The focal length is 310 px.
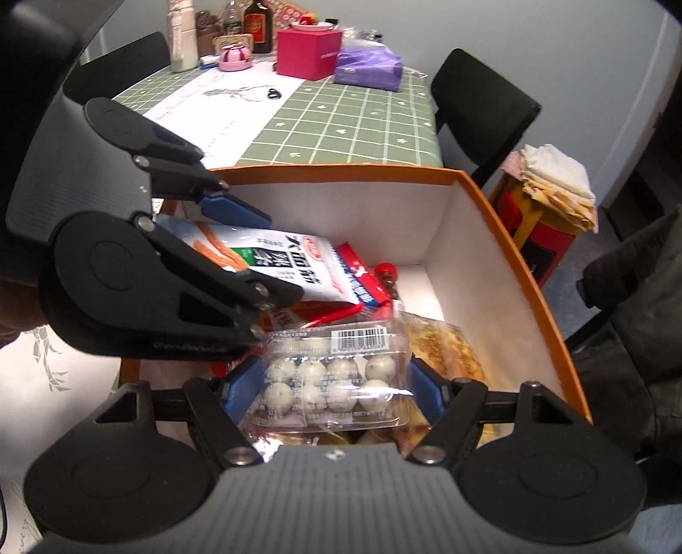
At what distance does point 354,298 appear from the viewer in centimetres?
22.0

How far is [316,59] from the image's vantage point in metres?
0.575

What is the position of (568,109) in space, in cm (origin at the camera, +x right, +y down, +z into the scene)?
(79.1, -61.0, 74.3)

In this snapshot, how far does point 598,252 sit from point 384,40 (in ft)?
5.901

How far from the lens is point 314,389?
12.8cm

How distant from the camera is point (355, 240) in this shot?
269 mm

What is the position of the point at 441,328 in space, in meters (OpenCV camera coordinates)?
(0.072, 0.027, 0.210)

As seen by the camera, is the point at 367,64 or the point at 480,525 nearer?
the point at 480,525

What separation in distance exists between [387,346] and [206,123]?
50.7 cm

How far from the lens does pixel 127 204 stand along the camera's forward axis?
0.313ft

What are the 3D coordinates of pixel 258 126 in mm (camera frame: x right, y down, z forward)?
(-125, -262, 459)

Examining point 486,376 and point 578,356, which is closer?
point 486,376

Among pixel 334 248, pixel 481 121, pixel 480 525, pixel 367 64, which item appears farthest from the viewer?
pixel 367 64

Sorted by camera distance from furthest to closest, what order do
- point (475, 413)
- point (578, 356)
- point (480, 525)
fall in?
1. point (578, 356)
2. point (475, 413)
3. point (480, 525)

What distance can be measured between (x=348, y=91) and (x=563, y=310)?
4.369 feet

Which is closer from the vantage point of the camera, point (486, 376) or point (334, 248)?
point (486, 376)

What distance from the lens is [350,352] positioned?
5.49 inches

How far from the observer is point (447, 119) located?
638 mm

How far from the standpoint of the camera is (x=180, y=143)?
15.2cm

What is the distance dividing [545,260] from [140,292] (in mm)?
1034

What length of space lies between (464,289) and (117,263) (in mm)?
226

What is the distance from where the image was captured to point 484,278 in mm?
205

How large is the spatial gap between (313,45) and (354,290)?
61.3 cm
